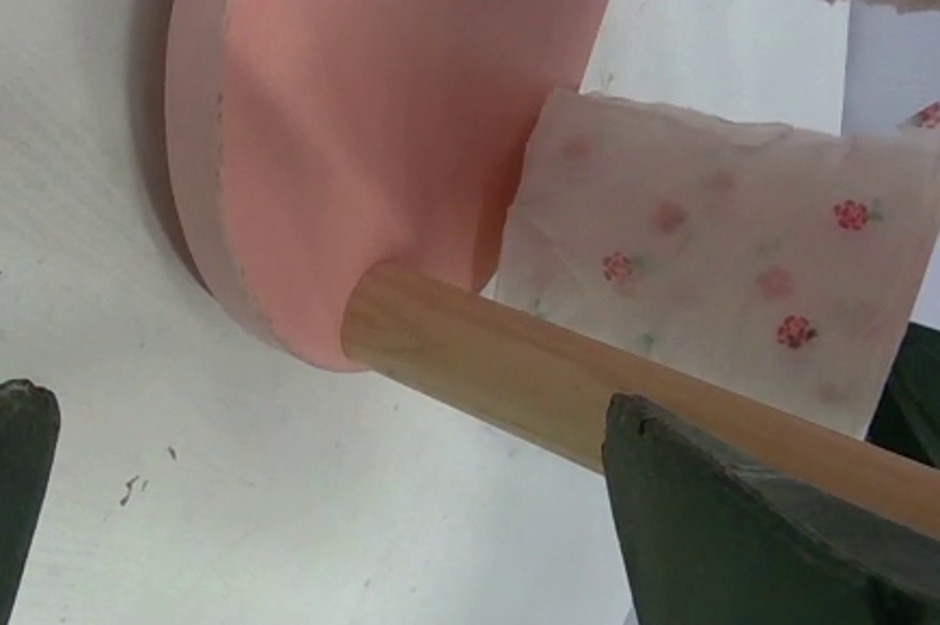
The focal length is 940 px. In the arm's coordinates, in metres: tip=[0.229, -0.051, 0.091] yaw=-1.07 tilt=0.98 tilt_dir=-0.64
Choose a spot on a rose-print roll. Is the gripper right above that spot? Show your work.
Rose-print roll: pixel (714, 240)
Going straight down, the gripper lands at: (4, 257)
Error right in the picture ≈ 0.159 m
Error up in the picture ≈ -0.029 m
Picture right, in the arm's axes = (cos(yaw), sin(yaw)) = (cos(-1.07), sin(-1.07)) = (0.480, -0.877)
Picture up, in the arm's axes = (-sin(yaw), cos(yaw)) = (0.877, 0.480)
Move = error right × picture right + error up × picture up = 0.159 × (0.480, -0.877) + (-0.029) × (0.877, 0.480) = (0.051, -0.153) m
Target = tip + move = (0.229, -0.051) + (0.051, -0.153) = (0.280, -0.204) m
Distance to move = √(0.051² + (-0.153)²) = 0.161 m
Lined up (within 0.02 m)? 0.161 ≥ 0.02, so no
